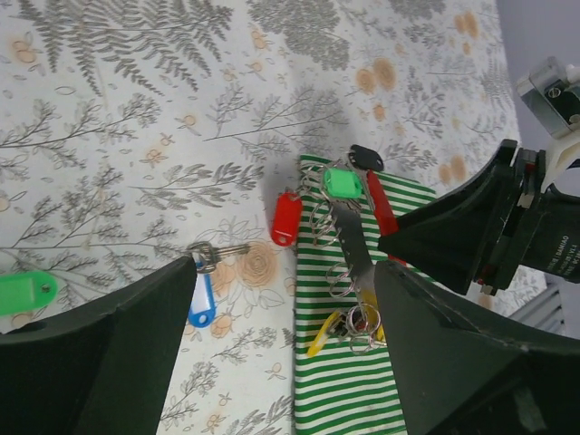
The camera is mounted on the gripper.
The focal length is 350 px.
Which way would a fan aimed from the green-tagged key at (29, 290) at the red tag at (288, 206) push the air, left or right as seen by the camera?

Right.

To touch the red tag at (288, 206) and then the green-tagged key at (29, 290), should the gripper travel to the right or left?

Left.

